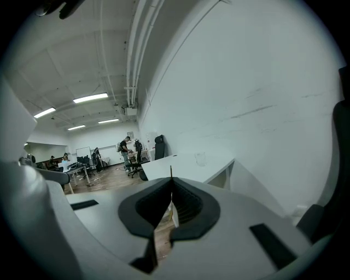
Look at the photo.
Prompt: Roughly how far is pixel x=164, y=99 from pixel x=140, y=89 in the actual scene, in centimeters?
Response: 269.8

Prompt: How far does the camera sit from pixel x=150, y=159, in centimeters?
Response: 213.1

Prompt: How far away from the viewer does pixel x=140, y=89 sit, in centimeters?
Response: 326.4

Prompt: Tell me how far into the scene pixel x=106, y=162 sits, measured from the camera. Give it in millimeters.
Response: 4611

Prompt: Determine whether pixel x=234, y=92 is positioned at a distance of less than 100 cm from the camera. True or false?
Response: true

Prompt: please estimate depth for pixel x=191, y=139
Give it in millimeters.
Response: 1022

